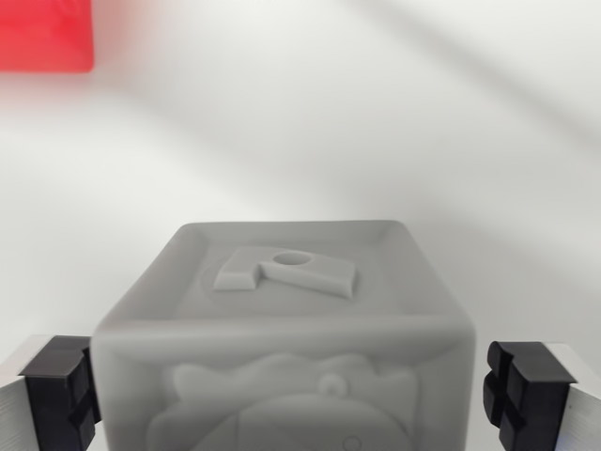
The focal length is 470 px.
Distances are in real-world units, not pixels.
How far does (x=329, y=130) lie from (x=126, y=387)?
69mm

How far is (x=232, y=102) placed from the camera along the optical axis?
0.11 m

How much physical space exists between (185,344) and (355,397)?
27 millimetres

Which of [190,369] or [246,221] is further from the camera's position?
[246,221]

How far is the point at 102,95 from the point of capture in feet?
0.35

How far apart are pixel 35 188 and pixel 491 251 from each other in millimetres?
112

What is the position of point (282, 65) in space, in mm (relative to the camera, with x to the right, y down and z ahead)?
(-6, -36, 107)

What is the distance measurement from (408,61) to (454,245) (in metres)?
0.05

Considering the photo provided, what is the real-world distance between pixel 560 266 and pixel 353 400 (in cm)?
7.6

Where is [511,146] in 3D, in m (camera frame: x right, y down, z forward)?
(0.048, -0.019, 0.112)

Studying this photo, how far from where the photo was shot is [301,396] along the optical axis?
0.07 meters

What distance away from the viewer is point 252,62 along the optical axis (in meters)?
0.11

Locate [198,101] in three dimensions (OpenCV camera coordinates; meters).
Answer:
(-0.025, -0.029, 0.109)

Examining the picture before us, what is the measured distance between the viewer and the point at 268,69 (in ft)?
0.35

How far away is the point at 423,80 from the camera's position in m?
0.11

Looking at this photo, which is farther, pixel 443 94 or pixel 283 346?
pixel 443 94

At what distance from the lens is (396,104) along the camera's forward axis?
109 millimetres

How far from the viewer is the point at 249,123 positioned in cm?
11.0

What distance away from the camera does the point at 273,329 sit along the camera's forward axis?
7.0 centimetres

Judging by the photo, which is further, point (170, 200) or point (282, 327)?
point (170, 200)

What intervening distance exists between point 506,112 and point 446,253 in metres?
0.04
